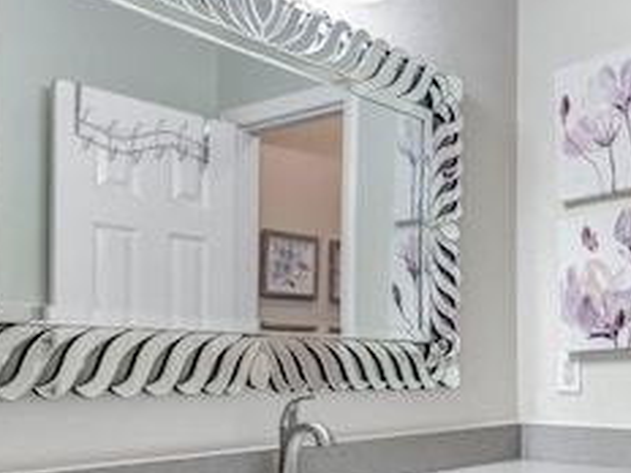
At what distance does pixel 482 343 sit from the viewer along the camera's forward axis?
6.89ft

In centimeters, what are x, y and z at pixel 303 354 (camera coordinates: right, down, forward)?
(-2, 25, 172)

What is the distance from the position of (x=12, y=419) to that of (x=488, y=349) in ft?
3.89

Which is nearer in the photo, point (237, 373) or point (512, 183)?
point (237, 373)

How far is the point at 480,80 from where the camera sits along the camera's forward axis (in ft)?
7.28

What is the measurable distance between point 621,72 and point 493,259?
58 centimetres

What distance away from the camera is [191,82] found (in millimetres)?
1650

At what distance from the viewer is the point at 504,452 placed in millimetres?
2060

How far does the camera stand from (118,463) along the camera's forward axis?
143cm

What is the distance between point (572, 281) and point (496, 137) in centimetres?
46

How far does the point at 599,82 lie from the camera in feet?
6.76

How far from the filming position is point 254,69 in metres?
1.75

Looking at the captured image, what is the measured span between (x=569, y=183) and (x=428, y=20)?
534 millimetres

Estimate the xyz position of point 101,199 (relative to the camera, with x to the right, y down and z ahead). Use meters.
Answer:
(-0.34, -0.05, 1.51)

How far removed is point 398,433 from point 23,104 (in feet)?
3.24

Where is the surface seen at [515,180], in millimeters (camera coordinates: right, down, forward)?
(566, -158, 2266)

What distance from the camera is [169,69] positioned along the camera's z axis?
1.63m

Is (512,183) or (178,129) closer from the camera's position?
(178,129)

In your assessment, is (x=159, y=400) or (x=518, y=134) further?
(x=518, y=134)

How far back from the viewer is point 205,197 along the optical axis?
5.36ft

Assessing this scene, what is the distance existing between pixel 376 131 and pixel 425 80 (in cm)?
21
